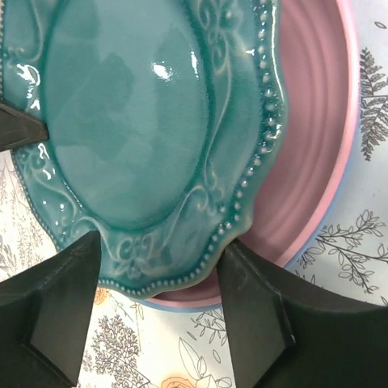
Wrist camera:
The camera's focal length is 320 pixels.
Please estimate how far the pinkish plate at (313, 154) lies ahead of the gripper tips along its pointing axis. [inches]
About 0.7 in, forward only.
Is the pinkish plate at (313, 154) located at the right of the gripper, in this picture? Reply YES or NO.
YES
